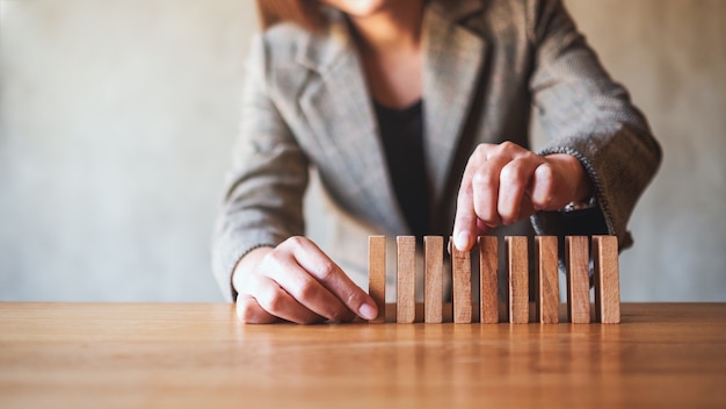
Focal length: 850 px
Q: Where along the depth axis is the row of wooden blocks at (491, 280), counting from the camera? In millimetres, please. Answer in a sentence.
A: It's 735 mm away.
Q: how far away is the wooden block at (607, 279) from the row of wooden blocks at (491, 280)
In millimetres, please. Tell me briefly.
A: About 99 mm, straight-line.
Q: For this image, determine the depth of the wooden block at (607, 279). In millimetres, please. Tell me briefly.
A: About 728 mm.
